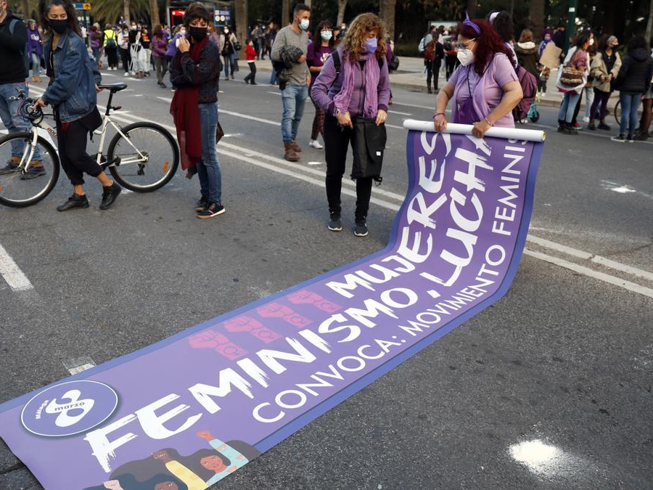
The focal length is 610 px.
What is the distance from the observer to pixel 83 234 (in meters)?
5.39

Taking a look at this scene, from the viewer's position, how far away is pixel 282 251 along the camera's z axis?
16.7 feet

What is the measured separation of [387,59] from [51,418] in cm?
385

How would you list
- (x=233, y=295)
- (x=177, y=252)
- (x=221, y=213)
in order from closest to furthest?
(x=233, y=295) < (x=177, y=252) < (x=221, y=213)

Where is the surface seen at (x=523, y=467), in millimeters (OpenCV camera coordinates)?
(844, 954, 2613)

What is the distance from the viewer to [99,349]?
349 cm

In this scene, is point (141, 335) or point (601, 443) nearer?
point (601, 443)

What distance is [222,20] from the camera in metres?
38.7

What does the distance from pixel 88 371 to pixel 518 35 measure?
26.5m

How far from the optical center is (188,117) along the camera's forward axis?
541 cm

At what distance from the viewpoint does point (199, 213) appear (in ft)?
19.4

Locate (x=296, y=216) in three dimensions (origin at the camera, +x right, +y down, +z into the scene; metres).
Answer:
(-0.29, -0.28, 6.00)

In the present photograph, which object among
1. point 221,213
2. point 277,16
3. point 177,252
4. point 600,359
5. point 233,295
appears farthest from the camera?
point 277,16

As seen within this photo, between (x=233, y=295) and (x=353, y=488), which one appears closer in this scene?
(x=353, y=488)

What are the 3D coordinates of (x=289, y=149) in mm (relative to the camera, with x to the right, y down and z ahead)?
(-508, -1331, 8522)

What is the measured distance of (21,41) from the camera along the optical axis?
6.64 metres

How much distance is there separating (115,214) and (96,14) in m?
70.2

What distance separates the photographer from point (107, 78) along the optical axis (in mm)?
20997

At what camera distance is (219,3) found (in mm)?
54806

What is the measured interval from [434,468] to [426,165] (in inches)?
119

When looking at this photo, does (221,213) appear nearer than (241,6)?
Yes

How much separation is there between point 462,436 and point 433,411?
0.21 metres

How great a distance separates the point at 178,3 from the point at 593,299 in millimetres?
48007
